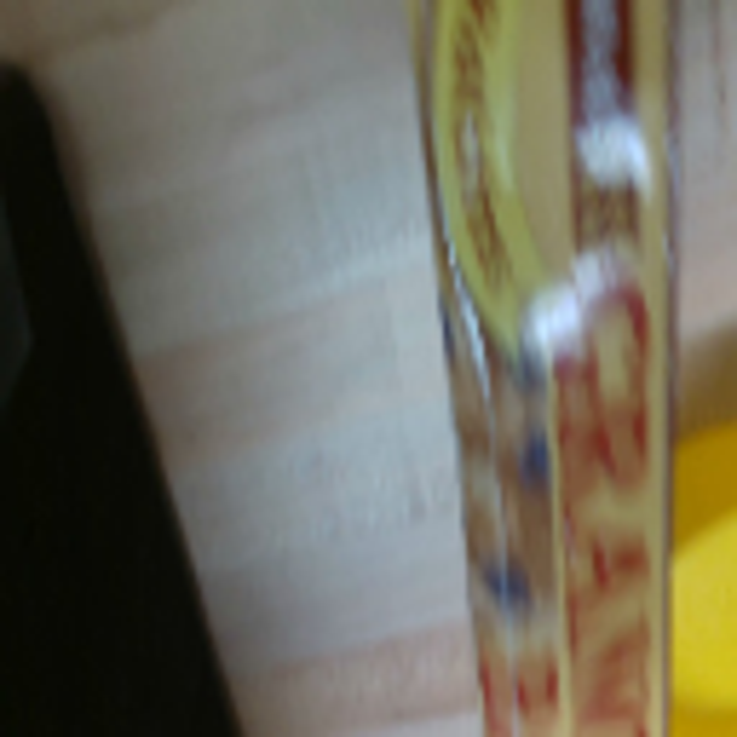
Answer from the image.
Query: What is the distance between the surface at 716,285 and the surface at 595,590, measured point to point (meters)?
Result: 0.14 meters.
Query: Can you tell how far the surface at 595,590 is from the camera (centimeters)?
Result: 14 centimeters.
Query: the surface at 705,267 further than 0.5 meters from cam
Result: Nope.
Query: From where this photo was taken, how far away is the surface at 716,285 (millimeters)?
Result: 247 millimeters.
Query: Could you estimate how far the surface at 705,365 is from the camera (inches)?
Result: 10 inches.
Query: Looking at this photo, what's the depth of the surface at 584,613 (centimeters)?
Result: 14 centimeters.
